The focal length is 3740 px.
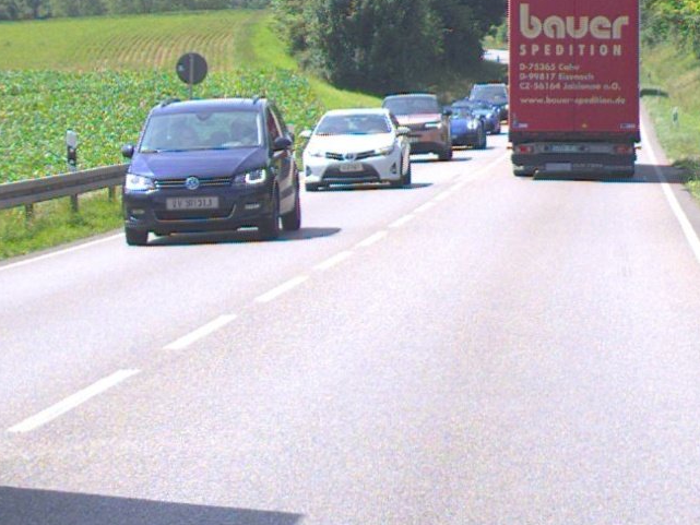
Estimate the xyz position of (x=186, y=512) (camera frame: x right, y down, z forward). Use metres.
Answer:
(-0.61, 0.93, 14.06)

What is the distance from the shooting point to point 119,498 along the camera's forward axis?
1456 centimetres

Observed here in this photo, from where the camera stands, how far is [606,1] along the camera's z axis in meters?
71.6

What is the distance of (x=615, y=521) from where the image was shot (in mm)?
13802

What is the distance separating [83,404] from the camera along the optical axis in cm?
1886

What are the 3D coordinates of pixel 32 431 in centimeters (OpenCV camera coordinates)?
(-147, 78, 1739)

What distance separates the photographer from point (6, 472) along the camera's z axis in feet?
50.8

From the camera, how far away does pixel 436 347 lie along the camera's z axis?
932 inches

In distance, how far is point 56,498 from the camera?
573 inches

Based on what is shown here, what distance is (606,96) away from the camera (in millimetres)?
71682

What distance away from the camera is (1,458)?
16255 millimetres

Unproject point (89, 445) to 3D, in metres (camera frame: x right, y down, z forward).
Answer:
(-1.16, 0.81, 16.76)
